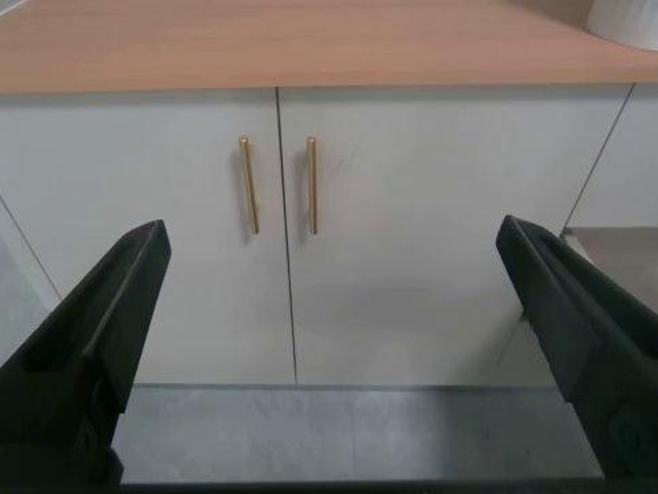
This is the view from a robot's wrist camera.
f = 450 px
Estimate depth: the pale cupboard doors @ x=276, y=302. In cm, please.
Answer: Around 78.5 cm.
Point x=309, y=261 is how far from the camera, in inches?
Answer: 28.0 in or so.
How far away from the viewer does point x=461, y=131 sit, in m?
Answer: Close to 0.557 m.
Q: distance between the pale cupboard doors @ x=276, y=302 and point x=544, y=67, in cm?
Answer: I'd say 52.4 cm.
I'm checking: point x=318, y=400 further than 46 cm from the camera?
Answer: yes
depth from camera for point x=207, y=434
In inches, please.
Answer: It's roughly 40.1 in from the lens.
